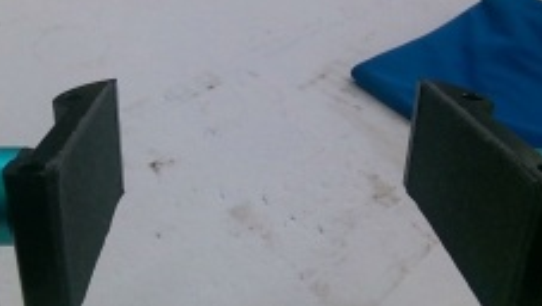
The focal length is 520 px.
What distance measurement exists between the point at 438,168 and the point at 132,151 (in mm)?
196

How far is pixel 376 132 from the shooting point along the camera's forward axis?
30.8 centimetres

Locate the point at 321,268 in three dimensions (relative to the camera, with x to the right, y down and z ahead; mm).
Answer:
(21, 50, 234)

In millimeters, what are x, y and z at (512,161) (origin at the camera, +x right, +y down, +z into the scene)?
(36, 1, 82)

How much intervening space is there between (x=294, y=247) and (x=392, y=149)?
9.4cm

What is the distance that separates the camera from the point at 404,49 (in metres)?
0.360

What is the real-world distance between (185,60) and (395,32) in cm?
16.8

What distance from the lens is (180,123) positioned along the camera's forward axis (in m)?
0.292

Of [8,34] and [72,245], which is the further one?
[8,34]

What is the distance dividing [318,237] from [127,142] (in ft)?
0.367

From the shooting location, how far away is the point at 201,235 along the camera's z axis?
23.8 centimetres

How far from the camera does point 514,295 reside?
8.3 cm

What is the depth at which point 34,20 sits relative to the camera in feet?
1.149

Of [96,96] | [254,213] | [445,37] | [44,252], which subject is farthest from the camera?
[445,37]

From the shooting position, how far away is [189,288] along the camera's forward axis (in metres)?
0.218

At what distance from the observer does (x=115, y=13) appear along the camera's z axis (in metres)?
0.371

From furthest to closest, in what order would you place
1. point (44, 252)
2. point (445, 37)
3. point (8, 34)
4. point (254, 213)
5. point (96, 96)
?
1. point (445, 37)
2. point (8, 34)
3. point (254, 213)
4. point (96, 96)
5. point (44, 252)

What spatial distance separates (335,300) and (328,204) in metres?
0.053

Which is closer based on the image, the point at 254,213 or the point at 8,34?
the point at 254,213

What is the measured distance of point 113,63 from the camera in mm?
324

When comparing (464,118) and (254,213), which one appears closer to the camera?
(464,118)

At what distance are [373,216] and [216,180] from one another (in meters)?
0.079

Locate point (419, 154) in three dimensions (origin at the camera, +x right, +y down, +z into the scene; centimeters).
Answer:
(3.2, 0.0, 11.8)
